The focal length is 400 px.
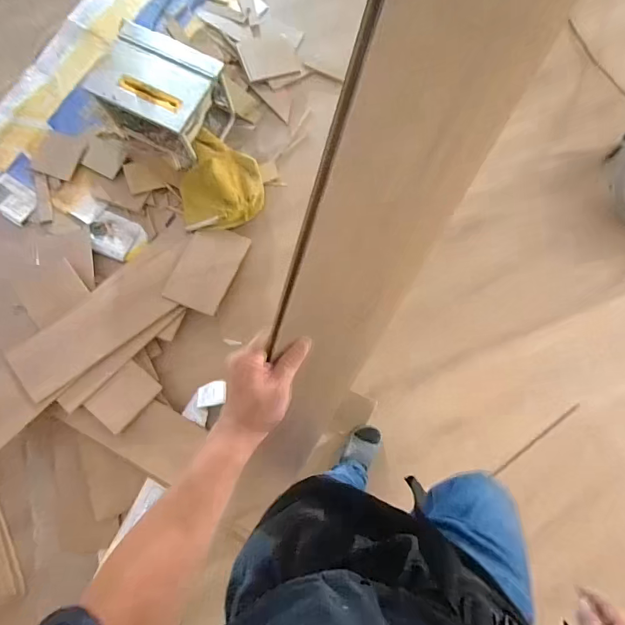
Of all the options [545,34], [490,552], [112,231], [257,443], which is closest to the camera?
[257,443]

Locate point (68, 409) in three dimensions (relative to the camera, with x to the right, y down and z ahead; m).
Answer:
(-0.808, 0.321, 1.328)

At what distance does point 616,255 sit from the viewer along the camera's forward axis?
1444 mm

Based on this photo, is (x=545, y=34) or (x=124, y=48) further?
(x=545, y=34)

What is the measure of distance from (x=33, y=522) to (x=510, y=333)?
6.168 ft

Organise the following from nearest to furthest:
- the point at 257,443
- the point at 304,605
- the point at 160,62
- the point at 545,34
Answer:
1. the point at 304,605
2. the point at 257,443
3. the point at 160,62
4. the point at 545,34

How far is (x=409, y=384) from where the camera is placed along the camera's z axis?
1476mm

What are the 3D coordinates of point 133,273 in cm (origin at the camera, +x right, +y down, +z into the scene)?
(-68.2, -14.9, 152.0)

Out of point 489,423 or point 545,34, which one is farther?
point 545,34

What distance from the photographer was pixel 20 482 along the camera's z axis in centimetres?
144.9

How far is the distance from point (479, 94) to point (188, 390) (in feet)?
5.757

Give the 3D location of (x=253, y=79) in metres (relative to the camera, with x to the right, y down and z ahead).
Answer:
(-0.254, -1.003, 1.720)

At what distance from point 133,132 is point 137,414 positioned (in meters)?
1.162

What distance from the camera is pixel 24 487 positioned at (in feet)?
4.782

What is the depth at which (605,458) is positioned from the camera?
1422 millimetres

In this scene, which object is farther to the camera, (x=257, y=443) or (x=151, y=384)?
(x=151, y=384)

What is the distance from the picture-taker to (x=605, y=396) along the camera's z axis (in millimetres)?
1440

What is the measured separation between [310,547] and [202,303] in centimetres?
114.2

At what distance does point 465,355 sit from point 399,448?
416 mm

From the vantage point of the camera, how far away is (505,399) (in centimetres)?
144.1

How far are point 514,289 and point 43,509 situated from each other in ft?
6.280

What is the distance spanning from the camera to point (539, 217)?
1.429m

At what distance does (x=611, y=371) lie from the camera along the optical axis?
144.0cm
